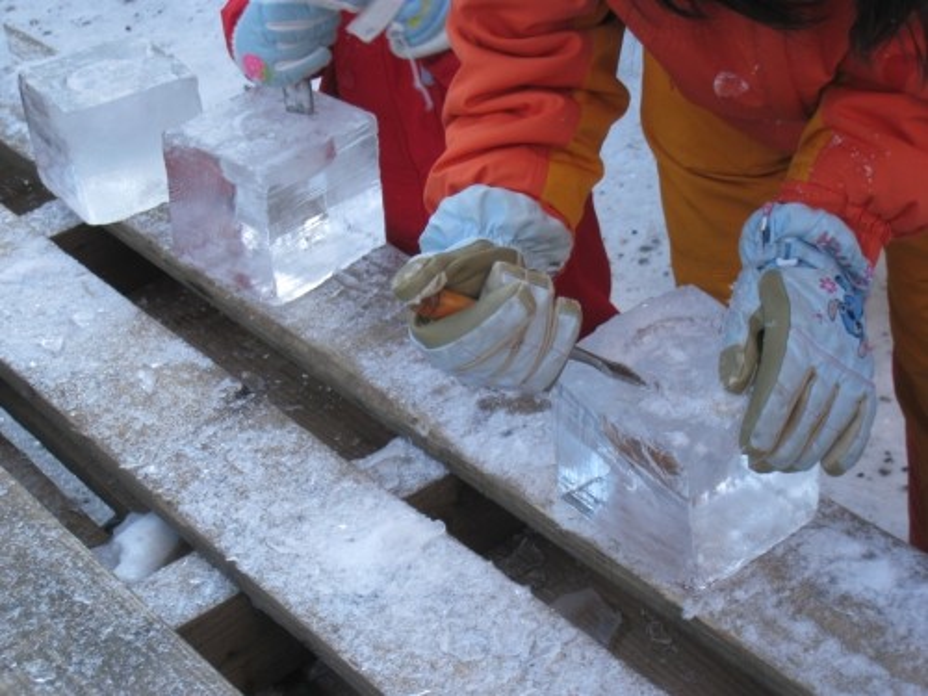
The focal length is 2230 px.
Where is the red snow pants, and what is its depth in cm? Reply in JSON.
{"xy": [427, 141], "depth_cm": 207.3}
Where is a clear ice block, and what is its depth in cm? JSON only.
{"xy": [672, 448], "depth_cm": 152.4}
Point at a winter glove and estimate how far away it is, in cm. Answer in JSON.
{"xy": [800, 342], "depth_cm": 146.4}
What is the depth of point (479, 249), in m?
1.560
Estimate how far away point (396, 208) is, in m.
2.121
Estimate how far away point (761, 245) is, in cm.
154.5
